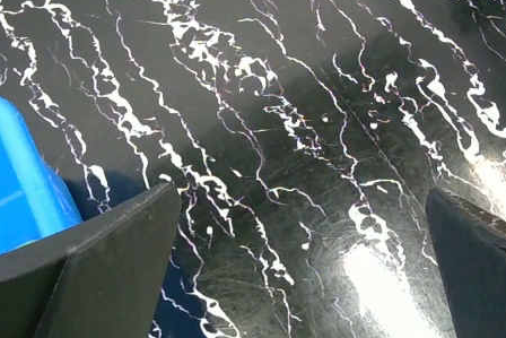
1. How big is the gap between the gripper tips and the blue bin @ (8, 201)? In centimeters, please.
38.4
